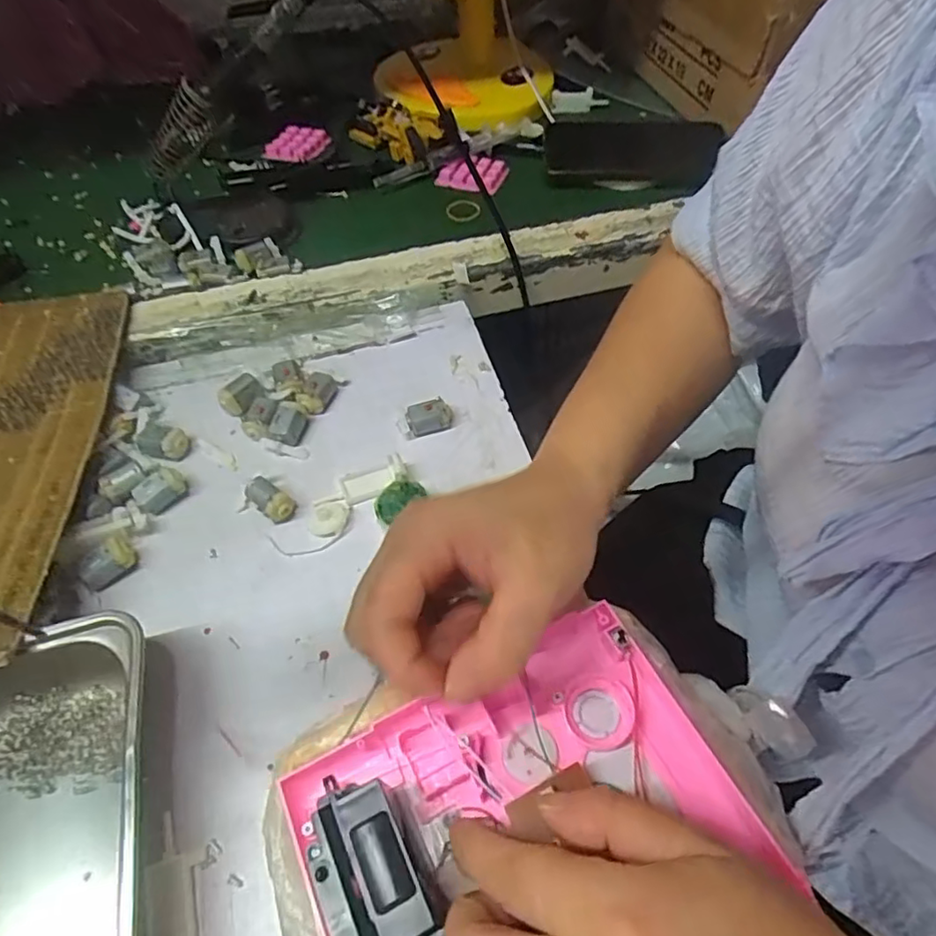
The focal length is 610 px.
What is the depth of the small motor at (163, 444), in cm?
39.3
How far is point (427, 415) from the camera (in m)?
0.392
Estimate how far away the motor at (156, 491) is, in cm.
37.0
